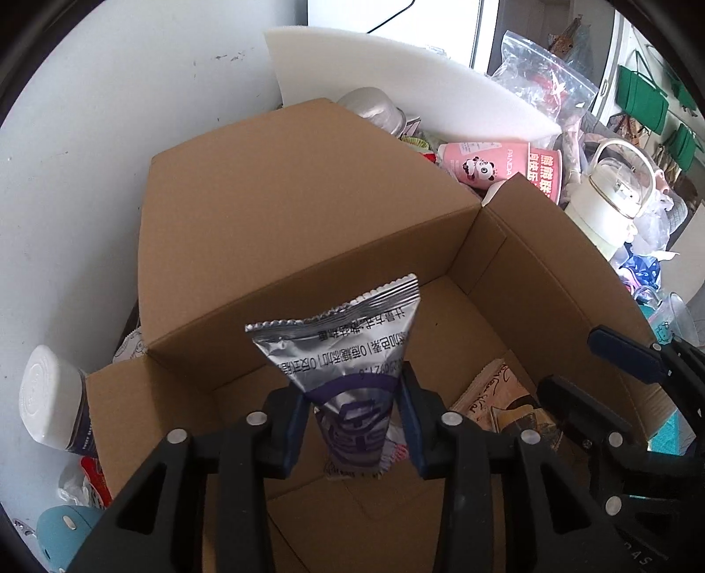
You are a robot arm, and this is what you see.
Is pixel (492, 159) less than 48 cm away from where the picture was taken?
yes
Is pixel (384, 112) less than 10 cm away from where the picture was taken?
no
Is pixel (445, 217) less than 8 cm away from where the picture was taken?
no
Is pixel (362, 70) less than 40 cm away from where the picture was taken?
yes
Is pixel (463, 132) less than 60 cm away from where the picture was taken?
yes
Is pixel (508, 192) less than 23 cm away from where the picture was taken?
yes
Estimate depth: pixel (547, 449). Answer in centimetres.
5.4 cm
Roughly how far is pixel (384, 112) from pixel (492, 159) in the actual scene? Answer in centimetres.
15.0 cm
